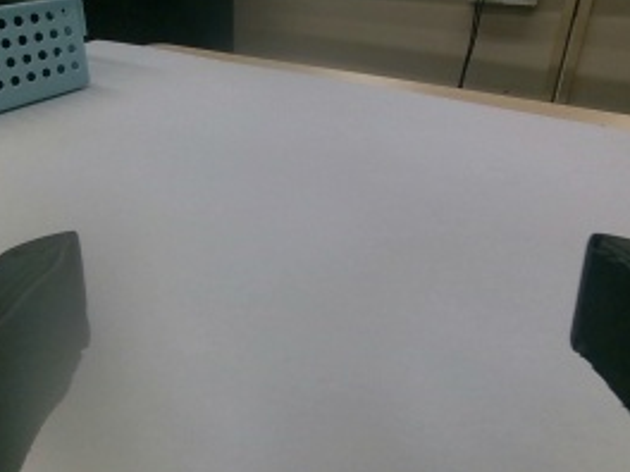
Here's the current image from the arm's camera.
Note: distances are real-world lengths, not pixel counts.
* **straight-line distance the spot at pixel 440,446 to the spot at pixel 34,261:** 14.0 cm
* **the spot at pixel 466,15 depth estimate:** 139.0 cm
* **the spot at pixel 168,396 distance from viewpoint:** 18.2 cm
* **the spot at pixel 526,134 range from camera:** 38.9 cm
